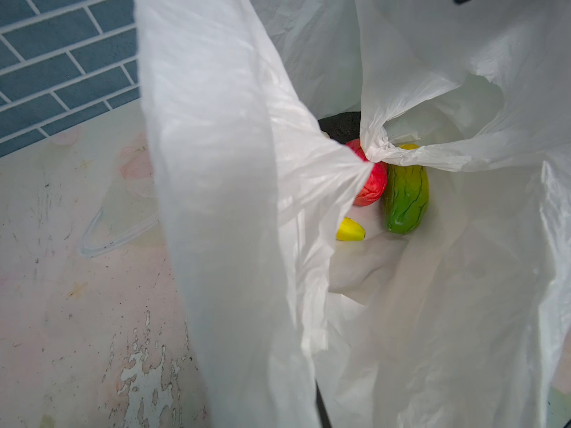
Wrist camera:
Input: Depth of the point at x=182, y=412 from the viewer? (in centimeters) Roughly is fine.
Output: 22 cm
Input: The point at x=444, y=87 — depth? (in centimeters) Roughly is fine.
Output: 18 cm
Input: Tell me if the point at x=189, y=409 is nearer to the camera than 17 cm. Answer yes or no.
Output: no
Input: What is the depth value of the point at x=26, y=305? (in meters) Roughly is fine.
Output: 0.30 m
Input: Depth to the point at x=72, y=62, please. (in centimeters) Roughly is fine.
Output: 45 cm
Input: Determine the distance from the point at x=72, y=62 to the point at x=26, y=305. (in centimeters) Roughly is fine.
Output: 38 cm
